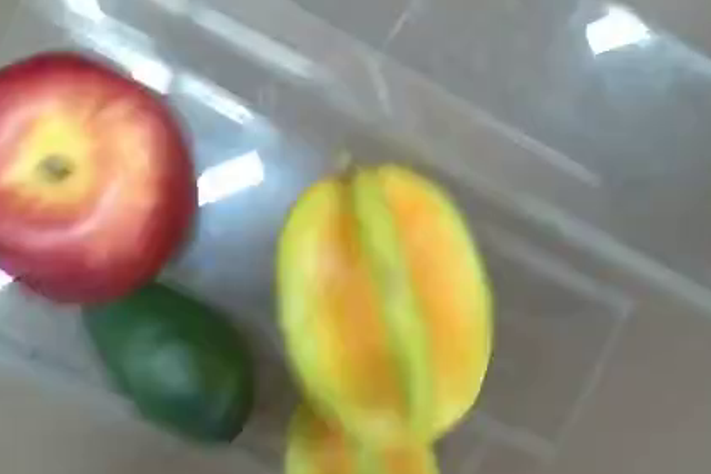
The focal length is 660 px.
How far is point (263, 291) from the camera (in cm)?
36.4
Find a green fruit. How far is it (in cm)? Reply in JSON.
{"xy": [175, 355], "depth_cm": 27.8}
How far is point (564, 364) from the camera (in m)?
0.398
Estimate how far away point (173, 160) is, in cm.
20.5
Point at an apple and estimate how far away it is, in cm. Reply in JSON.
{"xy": [65, 163], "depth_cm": 19.1}
